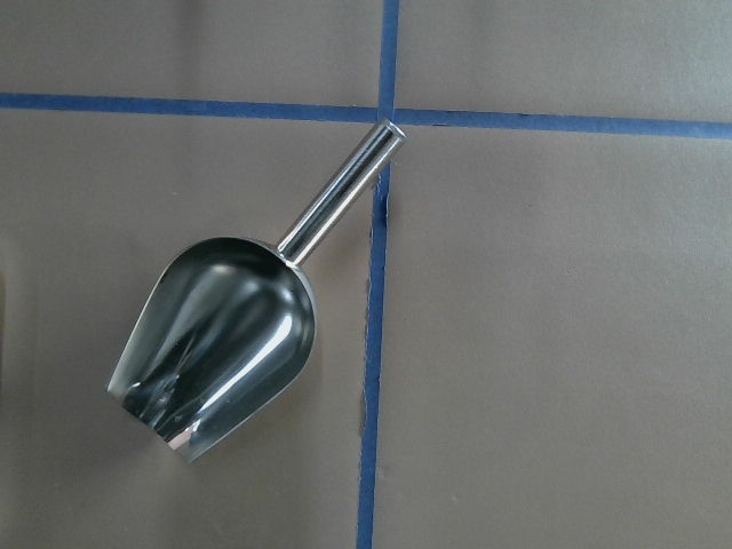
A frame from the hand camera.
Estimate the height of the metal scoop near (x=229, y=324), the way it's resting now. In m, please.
0.058 m.
